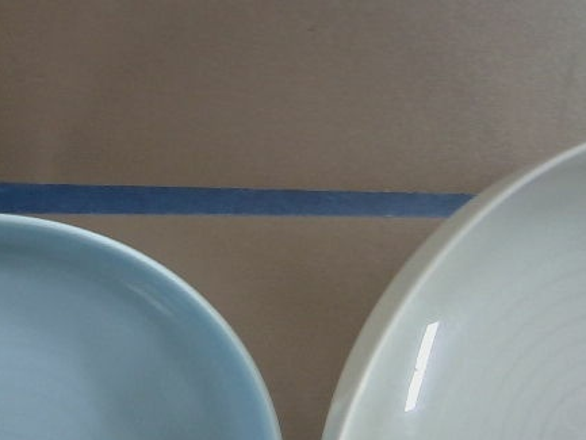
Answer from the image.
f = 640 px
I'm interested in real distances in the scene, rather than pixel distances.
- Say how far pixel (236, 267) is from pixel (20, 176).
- 7.7 cm
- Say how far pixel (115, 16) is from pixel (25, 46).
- 3.0 cm
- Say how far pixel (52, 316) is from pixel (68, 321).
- 0.5 cm
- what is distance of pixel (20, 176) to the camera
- 19.7 cm
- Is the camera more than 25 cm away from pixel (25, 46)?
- No
